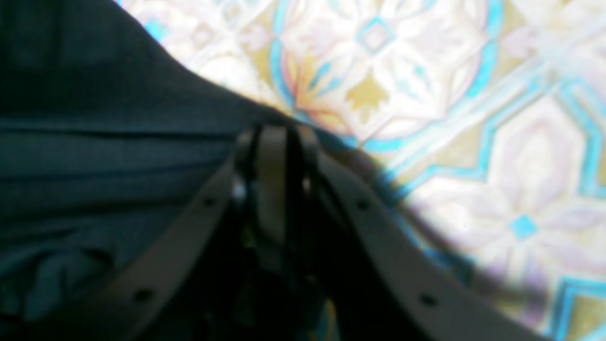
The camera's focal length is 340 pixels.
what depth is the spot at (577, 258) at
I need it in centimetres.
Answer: about 12.2 cm
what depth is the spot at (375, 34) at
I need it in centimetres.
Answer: about 13.2 cm
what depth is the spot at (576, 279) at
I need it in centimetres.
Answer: about 12.2 cm
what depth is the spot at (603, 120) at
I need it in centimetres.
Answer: about 11.9 cm
